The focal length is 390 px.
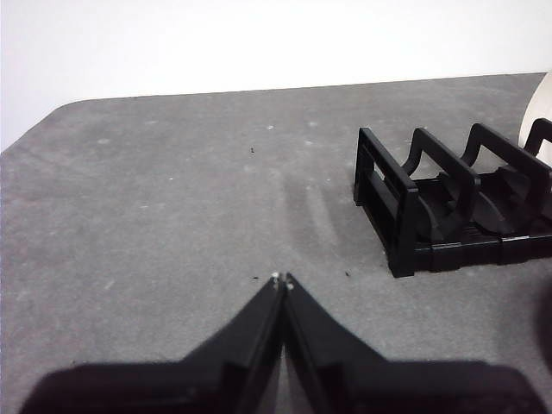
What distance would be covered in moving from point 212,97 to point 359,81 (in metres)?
0.283

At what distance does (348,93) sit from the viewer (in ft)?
2.306

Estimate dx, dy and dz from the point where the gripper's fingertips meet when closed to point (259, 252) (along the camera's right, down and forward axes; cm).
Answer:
(-2.0, 1.1, 19.9)

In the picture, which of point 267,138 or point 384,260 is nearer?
point 384,260

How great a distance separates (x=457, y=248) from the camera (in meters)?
0.299

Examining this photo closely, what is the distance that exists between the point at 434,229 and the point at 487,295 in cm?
6.0

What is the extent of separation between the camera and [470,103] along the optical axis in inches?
25.10

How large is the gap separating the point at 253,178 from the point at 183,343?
228mm

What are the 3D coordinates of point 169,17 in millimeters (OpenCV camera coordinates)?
(-195, -328, 678)

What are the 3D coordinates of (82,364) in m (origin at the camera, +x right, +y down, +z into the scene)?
(-0.124, 0.097, 0.244)

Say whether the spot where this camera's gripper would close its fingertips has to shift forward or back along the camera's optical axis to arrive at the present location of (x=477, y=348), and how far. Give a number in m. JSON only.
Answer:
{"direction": "forward", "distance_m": 0.114}

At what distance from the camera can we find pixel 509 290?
0.946 ft

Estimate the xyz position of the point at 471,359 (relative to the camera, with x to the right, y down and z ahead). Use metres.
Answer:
(0.115, 0.093, 0.240)

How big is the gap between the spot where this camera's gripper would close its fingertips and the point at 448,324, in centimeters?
17.8

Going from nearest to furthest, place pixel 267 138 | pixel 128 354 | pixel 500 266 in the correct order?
pixel 128 354
pixel 500 266
pixel 267 138

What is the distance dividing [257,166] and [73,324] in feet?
0.862

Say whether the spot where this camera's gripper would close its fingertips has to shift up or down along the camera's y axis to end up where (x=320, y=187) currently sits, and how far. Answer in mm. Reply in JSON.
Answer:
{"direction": "up", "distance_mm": 49}

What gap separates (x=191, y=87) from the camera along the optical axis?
2.414ft

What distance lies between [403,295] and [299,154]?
25.5 cm

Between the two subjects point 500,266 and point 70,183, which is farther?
point 70,183

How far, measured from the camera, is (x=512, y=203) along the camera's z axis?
36.5cm

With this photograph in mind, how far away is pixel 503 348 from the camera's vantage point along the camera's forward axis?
0.805ft

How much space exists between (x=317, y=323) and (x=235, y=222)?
0.281 meters

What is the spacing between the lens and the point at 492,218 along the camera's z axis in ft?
1.063

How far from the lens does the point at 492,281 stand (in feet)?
0.971

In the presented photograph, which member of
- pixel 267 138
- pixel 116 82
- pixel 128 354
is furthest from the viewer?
pixel 116 82
